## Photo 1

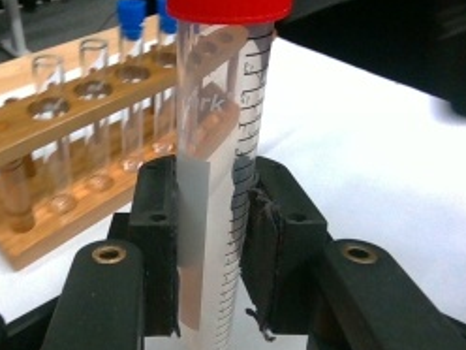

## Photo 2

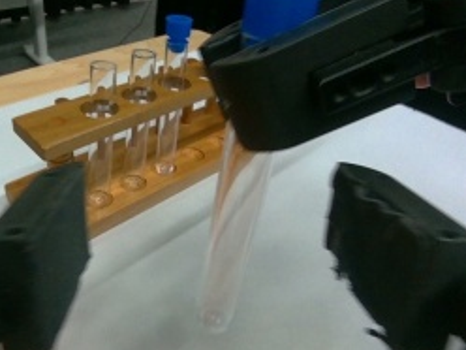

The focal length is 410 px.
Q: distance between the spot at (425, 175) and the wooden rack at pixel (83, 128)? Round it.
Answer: 31 cm.
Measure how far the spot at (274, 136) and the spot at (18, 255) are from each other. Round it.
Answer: 6 cm.
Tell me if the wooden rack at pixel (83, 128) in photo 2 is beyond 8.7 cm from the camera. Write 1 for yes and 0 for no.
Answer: 1
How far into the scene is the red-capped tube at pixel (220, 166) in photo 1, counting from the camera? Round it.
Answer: 7 cm.
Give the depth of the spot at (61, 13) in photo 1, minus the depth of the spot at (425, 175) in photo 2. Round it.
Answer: 169 cm.
